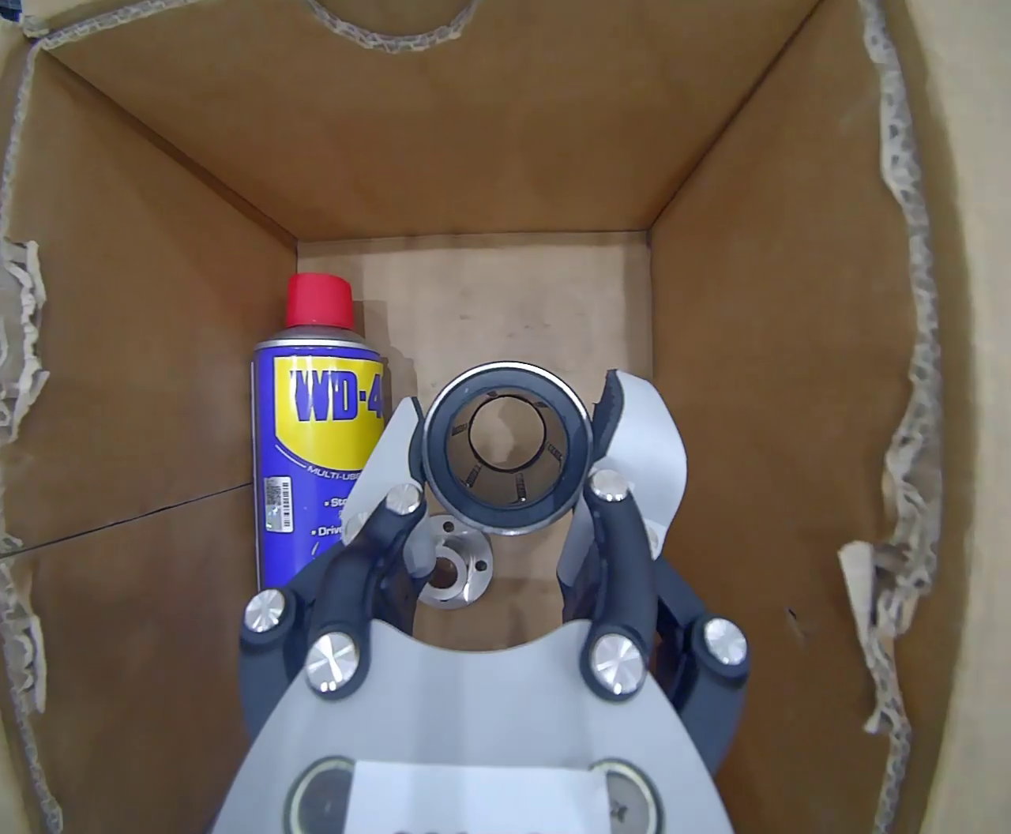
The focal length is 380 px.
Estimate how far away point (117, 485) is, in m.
0.116
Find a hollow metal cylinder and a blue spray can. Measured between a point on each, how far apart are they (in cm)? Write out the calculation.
Hollow metal cylinder: at (507, 487), depth ≈ 11.8 cm
Blue spray can: at (317, 381), depth ≈ 16.6 cm
Difference in the image plane ≈ 9.1 cm
Depth difference = 16.6 - 11.8 = 4.8 cm
Straight-line distance = √(difference in the image plane² + depth difference²) = √(9.1² + 4.8²) = 10.3 cm
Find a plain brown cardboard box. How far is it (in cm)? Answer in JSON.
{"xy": [187, 143], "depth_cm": 13.4}
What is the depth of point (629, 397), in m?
0.098
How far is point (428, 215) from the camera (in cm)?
20.7
